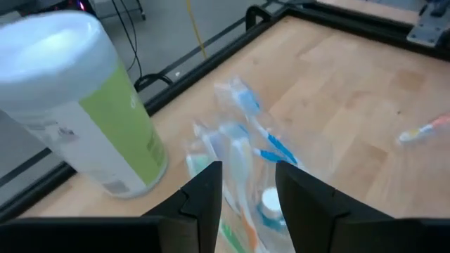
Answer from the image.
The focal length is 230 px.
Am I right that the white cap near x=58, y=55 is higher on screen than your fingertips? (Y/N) Y
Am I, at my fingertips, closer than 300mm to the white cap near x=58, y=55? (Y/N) Y
